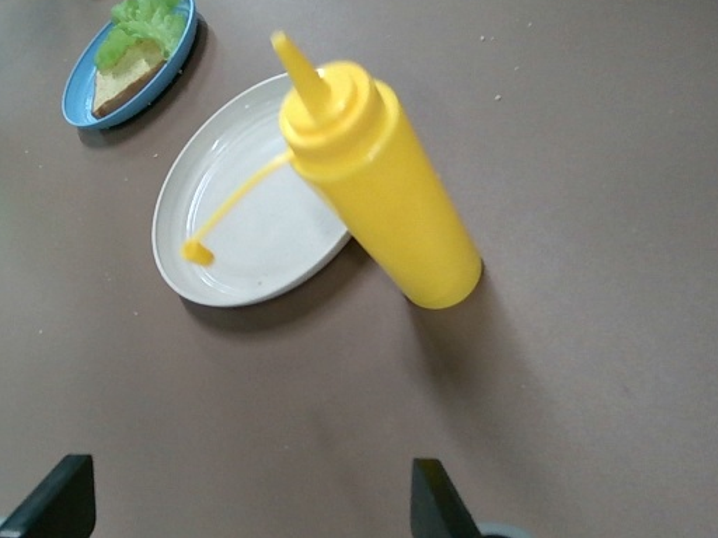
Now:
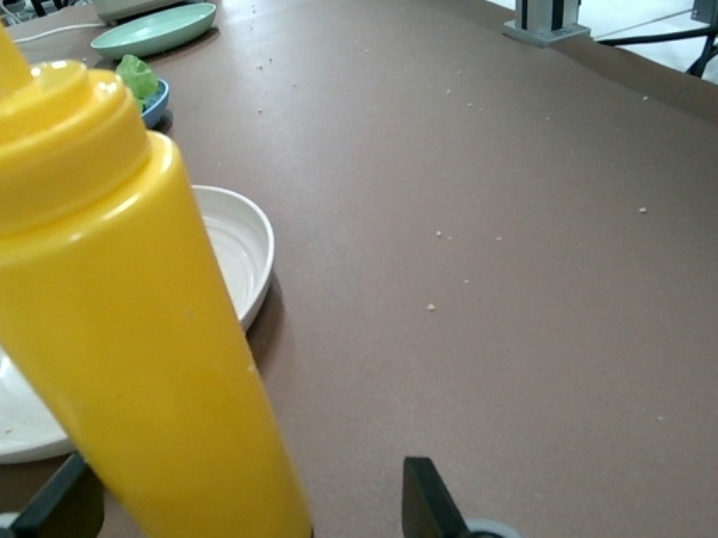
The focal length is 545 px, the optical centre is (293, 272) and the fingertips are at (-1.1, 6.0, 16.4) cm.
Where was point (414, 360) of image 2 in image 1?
[500, 137]
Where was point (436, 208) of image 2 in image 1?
[472, 16]
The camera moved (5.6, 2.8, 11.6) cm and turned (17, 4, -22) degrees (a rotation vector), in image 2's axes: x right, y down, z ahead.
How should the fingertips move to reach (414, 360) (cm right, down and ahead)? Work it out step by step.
Same point in image 1: (500, 137)
Lens distortion: small
With the camera's turn undone = (500, 137) rotated by (-17, -4, 22) degrees = (461, 376)
Disparity in x = 461 - 414 = 47 px
Pixels from centre = 461 - 293 = 168 px
Depth = (focal length * move right - pixels from centre * move ahead) / disparity = (545 * 5.6 - 168 * 11.6) / 47 = (3052 - 1948.8) / 47 = 1103.2 / 47 = 23.5 cm
Right of the camera = (x - centre x) * depth / focal length = (414 - 293) * 23.5 / 545 = 5.2 cm
Down from the camera = (y - centre y) * depth / focal length = (360 - 272) * 23.5 / 545 = 3.8 cm
Offset = (right, down, depth) - fingertips = (5.2, 3.8, 23.5) - (-1.1, 6.0, 16.4) = (6.3, -2.2, 7.1) cm
If I closed now, would that point be between the fingertips? no
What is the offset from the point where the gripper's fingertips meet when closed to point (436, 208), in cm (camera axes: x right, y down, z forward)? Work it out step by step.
Same point in image 1: (472, 16)
Lens distortion: small
With the camera's turn undone = (472, 16) rotated by (-17, -4, 22) degrees = (466, 262)
Disparity in y = 262 - 208 = 54 px
Pixels from centre = 262 - 272 = -10 px
Depth = (focal length * move down - pixels from centre * move ahead) / disparity = (545 * 2.8 - (-10) * 11.6) / 54 = (1526 - (-116)) / 54 = 1642 / 54 = 30.4 cm
Right of the camera = (x - centre x) * depth / focal length = (436 - 293) * 30.4 / 545 = 8.0 cm
Down from the camera = (y - centre y) * depth / focal length = (208 - 272) * 30.4 / 545 = -3.6 cm
Offset = (right, down, depth) - fingertips = (8.0, -3.6, 30.4) - (-1.1, 6.0, 16.4) = (9.1, -9.6, 14.0) cm
If I closed now, would that point be between the fingertips? no
